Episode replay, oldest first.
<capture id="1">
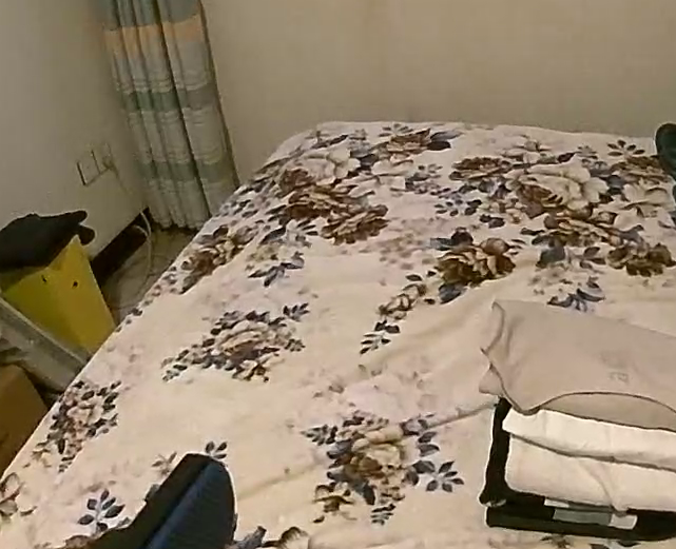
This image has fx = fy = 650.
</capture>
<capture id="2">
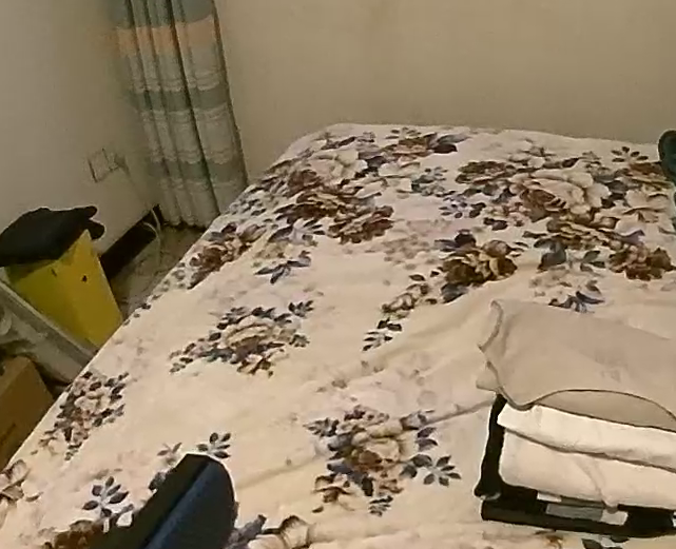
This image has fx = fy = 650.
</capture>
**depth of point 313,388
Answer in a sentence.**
The estimated depth of point 313,388 from the camera is 92 cm.

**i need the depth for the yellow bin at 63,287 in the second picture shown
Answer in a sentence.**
The camera sees the yellow bin at 63,287 in the second picture shown at a depth of 172 cm.

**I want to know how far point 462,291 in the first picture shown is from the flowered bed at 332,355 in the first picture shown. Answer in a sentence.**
The actual distance between point 462,291 in the first picture shown and the flowered bed at 332,355 in the first picture shown is close to 24 cm.

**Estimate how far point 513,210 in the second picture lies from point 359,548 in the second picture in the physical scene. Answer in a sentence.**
The 3D distance between point 359,548 in the second picture and point 513,210 in the second picture comes to 79 cm.

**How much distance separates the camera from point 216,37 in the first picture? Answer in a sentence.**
Point 216,37 in the first picture sits 243 cm from the camera.

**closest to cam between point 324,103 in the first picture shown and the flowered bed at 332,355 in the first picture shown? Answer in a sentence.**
Looking at point 324,103 in the first picture shown and the flowered bed at 332,355 in the first picture shown, the camera sits closer to the flowered bed at 332,355 in the first picture shown.

